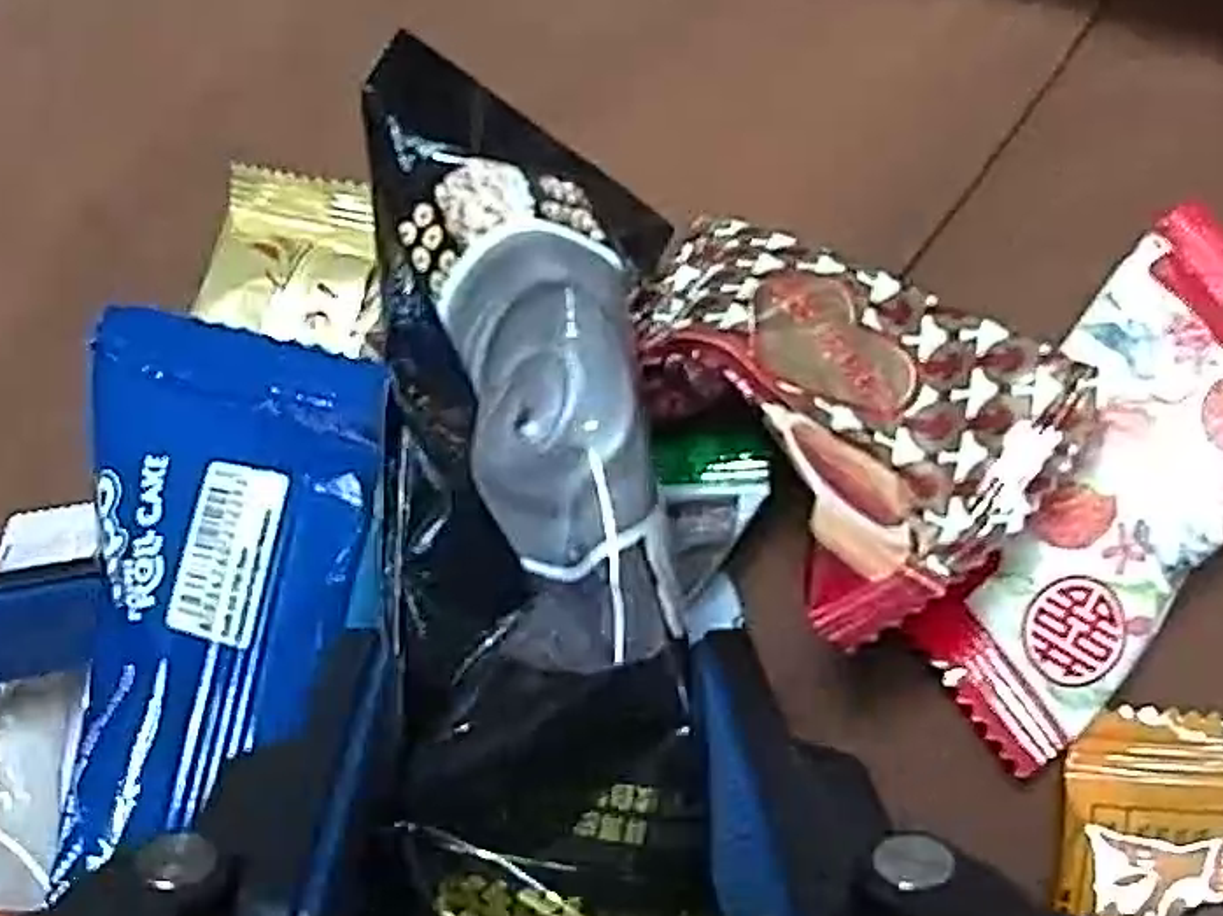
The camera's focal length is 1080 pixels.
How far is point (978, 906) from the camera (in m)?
0.068
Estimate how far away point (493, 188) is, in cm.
11.8
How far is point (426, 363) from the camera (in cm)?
11.6
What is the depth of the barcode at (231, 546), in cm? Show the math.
Real size: about 2.3 cm
Opposite edges: (206, 642), (252, 466)
Size in pixels = sqrt((252 - 206)^2 + (642 - 466)^2) = 182 px
Distance = focal length * real size / size in pixels = 1080 * 2.3 / 182 = 13.6 cm
